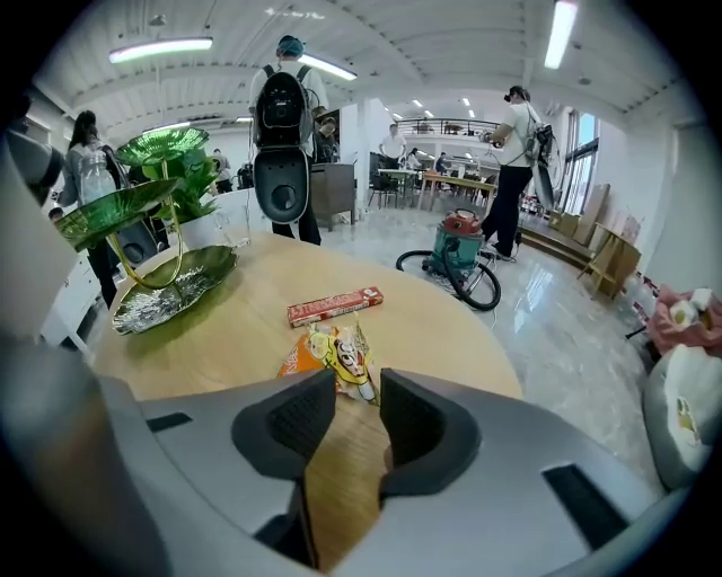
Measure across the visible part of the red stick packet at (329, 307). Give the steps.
Actual size ~ 11.9 cm
Endpoints: (287, 318), (383, 294)
Apparent size = sqrt((383 - 287)**2 + (318 - 294)**2) = 99 px
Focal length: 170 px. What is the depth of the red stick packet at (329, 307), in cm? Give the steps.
Depth = focal length * actual size / apparent size = 170 * 11.9 / 99 = 20.4 cm
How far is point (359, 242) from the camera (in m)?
1.666
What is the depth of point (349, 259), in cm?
32.1
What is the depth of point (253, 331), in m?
0.177
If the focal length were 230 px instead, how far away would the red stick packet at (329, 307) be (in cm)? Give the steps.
Depth = focal length * actual size / apparent size = 230 * 11.9 / 99 = 27.6 cm
